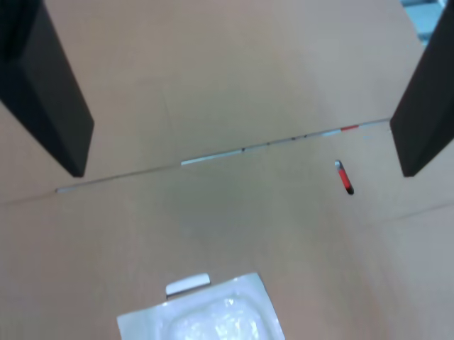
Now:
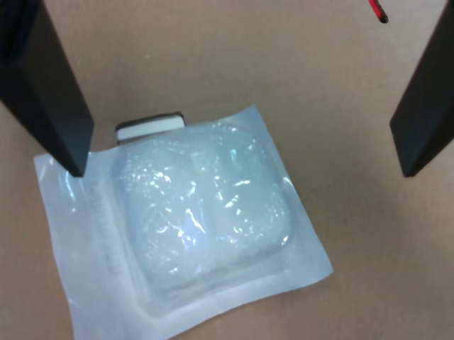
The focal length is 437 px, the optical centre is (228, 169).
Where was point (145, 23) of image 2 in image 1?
[184, 201]
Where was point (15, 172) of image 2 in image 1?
[103, 320]
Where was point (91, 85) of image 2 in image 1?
[149, 252]
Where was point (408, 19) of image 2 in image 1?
[368, 190]
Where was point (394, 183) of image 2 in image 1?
[349, 324]
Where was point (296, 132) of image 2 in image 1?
[284, 285]
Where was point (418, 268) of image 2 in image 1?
out of view
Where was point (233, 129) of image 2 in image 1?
[241, 300]
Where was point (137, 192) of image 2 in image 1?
out of view
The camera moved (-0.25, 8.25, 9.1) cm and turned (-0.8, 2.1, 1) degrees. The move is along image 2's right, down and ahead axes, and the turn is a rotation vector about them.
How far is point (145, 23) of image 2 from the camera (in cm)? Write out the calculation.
In image 1: (184, 201)
Lens distortion: small
Corrected for the turn = (184, 201) rotated by (0.8, -2.1, -1) degrees = (168, 196)
Shift in y = 196 - 23 = 173 px
Pixels from centre = 196 - 169 = 27 px
Depth = (focal length * move down - pixels from centre * move ahead) / shift = (437 * 8.25 - 27 * 9.1) / 173 = (3605.25 - 245.7) / 173 = 3359.55 / 173 = 19.4 cm
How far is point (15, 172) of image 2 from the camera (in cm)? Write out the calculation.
In image 1: (103, 320)
Lens distortion: small
Corrected for the turn = (103, 320) rotated by (0.8, -2.1, -1) degrees = (89, 317)
Shift in y = 317 - 172 = 145 px
Pixels from centre = 317 - 169 = 148 px
Depth = (focal length * move down - pixels from centre * move ahead) / shift = (437 * 8.25 - 148 * 9.1) / 145 = (3605.25 - 1346.8) / 145 = 2258.45 / 145 = 15.6 cm
